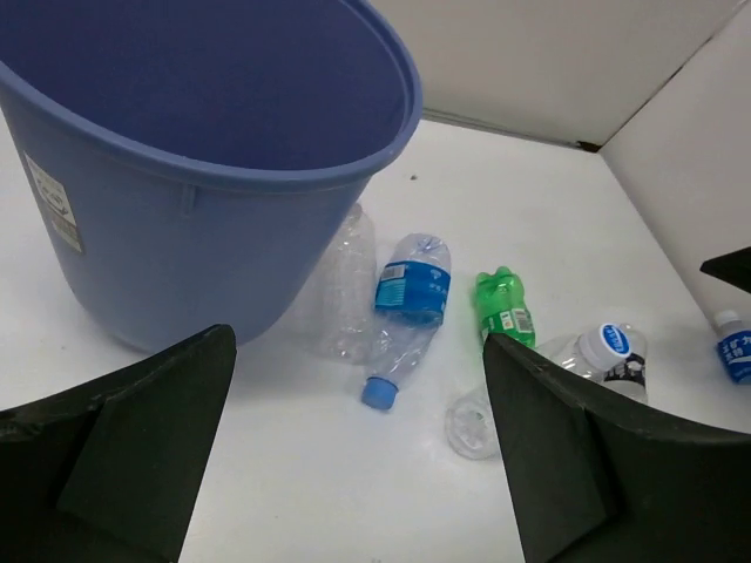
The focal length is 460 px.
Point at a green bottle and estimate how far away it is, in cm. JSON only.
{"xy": [499, 292], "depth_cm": 55.2}
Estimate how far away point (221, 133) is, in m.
0.422
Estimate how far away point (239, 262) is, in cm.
26.5
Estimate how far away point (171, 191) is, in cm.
20.0
